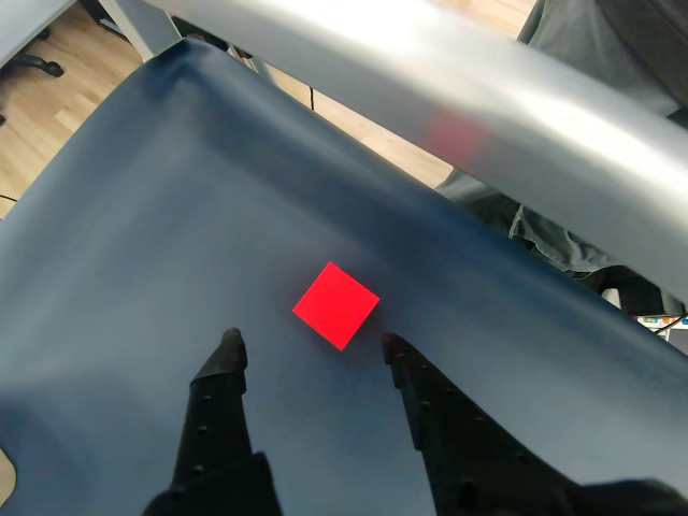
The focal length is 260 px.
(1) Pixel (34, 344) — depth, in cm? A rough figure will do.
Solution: 17 cm.
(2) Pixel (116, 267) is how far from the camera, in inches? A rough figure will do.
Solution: 7 in.
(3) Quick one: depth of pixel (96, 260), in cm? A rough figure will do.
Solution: 18 cm.
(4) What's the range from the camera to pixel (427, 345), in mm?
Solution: 151 mm.
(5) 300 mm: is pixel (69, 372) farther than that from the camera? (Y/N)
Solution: N.
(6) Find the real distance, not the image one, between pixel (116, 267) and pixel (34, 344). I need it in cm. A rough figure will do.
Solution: 7 cm.
